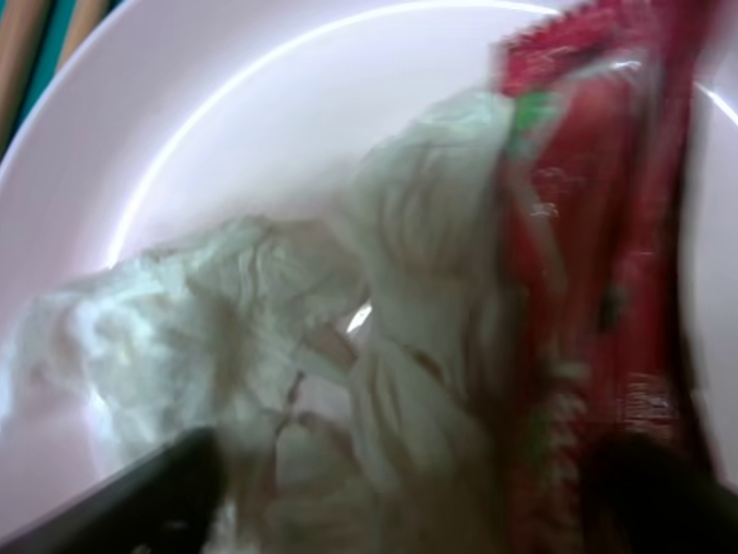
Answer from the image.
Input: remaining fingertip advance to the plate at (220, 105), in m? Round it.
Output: 0.04 m.
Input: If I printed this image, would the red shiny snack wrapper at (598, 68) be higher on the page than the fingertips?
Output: Yes.
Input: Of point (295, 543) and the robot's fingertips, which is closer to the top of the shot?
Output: The robot's fingertips.
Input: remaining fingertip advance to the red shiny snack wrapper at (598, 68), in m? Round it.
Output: 0.03 m.
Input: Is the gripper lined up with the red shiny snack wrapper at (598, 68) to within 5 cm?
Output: no
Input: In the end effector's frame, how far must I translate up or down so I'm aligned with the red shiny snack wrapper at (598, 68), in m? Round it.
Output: 0.07 m up.
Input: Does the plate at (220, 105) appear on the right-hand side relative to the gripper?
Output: no
